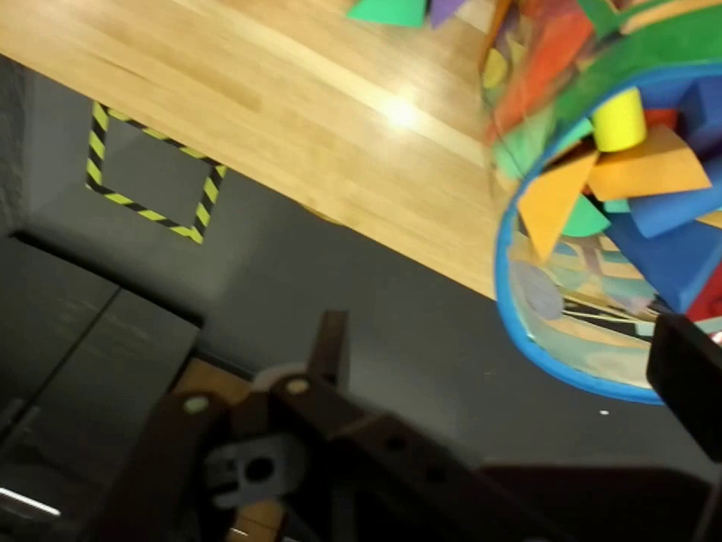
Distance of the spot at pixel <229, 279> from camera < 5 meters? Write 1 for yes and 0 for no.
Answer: 1
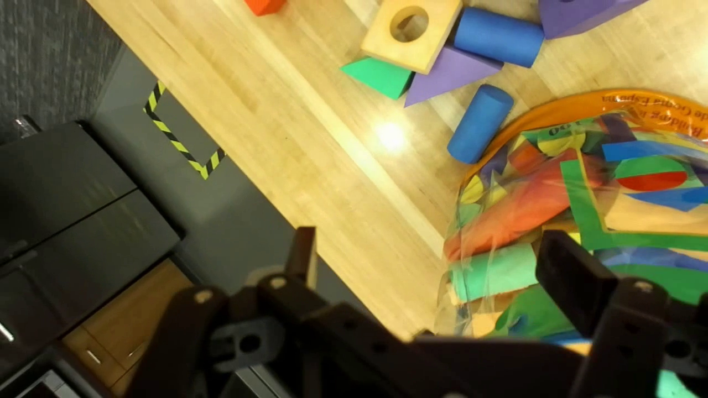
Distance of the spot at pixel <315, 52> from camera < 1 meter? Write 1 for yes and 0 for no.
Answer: 1
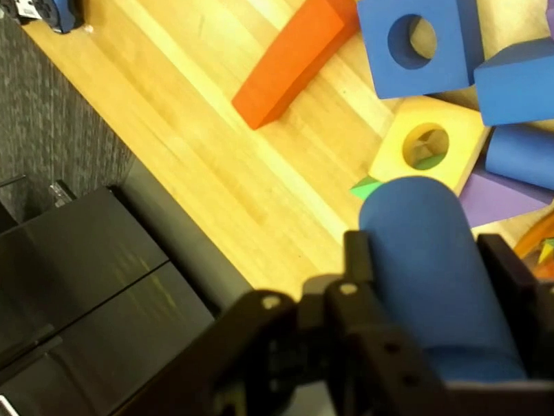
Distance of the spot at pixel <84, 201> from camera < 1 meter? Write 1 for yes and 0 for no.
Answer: 0
